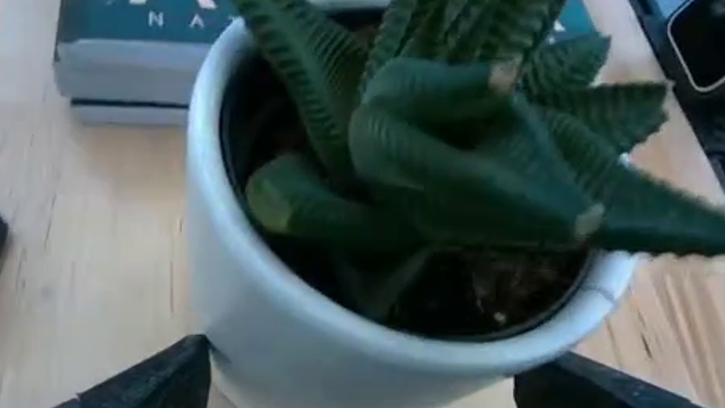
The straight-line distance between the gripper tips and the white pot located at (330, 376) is 1.3 in.
